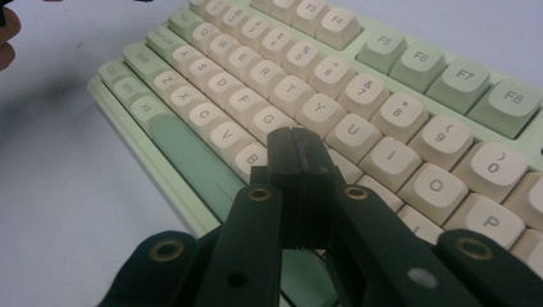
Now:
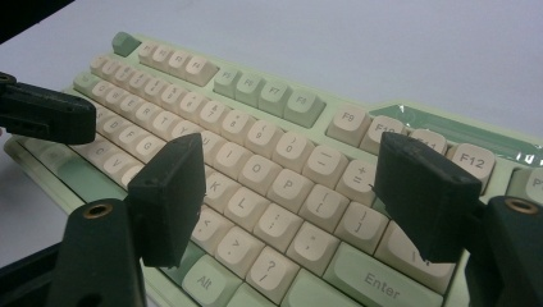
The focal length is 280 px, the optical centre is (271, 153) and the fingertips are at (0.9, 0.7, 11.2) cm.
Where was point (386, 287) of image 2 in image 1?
out of view
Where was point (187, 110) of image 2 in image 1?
[325, 81]
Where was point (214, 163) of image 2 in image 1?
[364, 162]
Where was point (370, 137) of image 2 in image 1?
out of view
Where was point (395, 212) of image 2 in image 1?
out of view
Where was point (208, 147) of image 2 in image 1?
[358, 138]
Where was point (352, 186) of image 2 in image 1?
out of view
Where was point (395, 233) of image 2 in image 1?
out of view
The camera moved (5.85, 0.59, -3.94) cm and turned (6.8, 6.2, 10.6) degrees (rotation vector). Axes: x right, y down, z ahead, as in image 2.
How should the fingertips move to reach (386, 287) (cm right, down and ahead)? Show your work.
In image 1: out of view, so can't triangulate
Depth by eye ~ 10.5 cm
Right of the camera = (x - centre x) * depth / focal length = (386 - 271) * 10.5 / 280 = 4.3 cm
Down from the camera = (y - centre y) * depth / focal length = (287 - 153) * 10.5 / 280 = 5.0 cm
From the fingertips = (right, down, depth) - fingertips = (4.3, 5.0, 10.5) - (0.9, 0.7, 11.2) = (3.4, 4.3, -0.7) cm
Would the fingertips close on that exact spot? no
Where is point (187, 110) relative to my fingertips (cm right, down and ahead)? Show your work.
In image 1: (325, 81)
Lens distortion: small
With the camera's turn undone = (325, 81) rotated by (-6.8, -6.2, -10.6) degrees = (283, 110)
Shift in x = 283 - 187 = 96 px
Pixels from centre = 283 - 271 = 12 px
Depth = (focal length * move right - pixels from centre * move ahead) / shift = (280 * 5.85 - 12 * (-3.94)) / 96 = (1638 - (-47.28)) / 96 = 1685.28 / 96 = 17.6 cm
Right of the camera = (x - centre x) * depth / focal length = (187 - 271) * 17.6 / 280 = -5.3 cm
Down from the camera = (y - centre y) * depth / focal length = (110 - 153) * 17.6 / 280 = -2.7 cm
From the fingertips = (right, down, depth) - fingertips = (-5.3, -2.7, 17.6) - (0.9, 0.7, 11.2) = (-6.2, -3.4, 6.4) cm
Would the fingertips close on that exact spot? no
